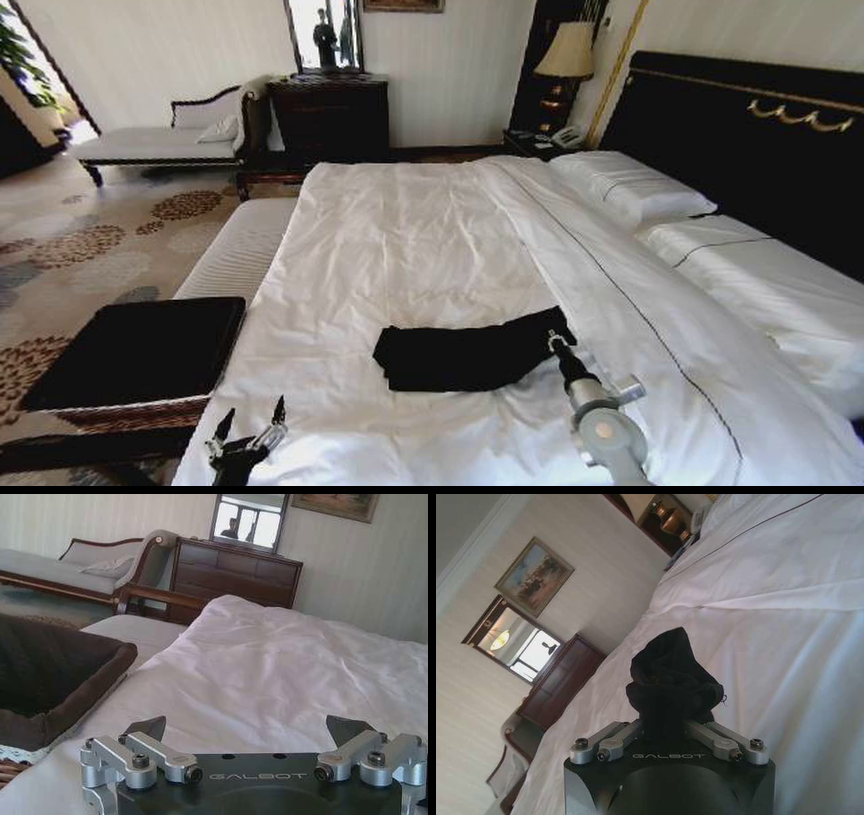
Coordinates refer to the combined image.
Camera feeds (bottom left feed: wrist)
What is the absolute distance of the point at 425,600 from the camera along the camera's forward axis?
3.493m

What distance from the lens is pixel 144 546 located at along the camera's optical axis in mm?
2936

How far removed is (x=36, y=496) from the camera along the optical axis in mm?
3638

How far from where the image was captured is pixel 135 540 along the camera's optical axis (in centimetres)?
356.3

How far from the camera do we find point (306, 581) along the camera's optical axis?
3.594 metres

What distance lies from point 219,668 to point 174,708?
23.5cm

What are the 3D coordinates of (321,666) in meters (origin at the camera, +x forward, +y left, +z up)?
(0.881, -0.269, -0.030)

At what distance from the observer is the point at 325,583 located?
140.73 inches

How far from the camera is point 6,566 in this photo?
311.7cm

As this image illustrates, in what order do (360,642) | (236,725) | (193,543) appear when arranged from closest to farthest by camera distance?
1. (236,725)
2. (360,642)
3. (193,543)

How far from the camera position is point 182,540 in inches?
124.20

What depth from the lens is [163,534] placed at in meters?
2.947

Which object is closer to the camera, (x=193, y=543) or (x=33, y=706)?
(x=33, y=706)

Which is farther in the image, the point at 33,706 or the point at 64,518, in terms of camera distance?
the point at 64,518

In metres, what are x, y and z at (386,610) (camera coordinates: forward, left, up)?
(3.573, -1.788, 0.452)

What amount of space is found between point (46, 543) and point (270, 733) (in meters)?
3.959

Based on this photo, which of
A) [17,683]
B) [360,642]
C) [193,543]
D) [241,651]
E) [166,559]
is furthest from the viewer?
[166,559]

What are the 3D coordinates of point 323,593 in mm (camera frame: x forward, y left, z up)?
(3605, -1130, 639)

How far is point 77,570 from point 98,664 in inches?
109.97

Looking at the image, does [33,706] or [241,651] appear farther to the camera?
[241,651]

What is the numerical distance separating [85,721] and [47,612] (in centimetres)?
304.2

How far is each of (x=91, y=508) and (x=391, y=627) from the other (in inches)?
131.66

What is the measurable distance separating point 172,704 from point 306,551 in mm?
3371
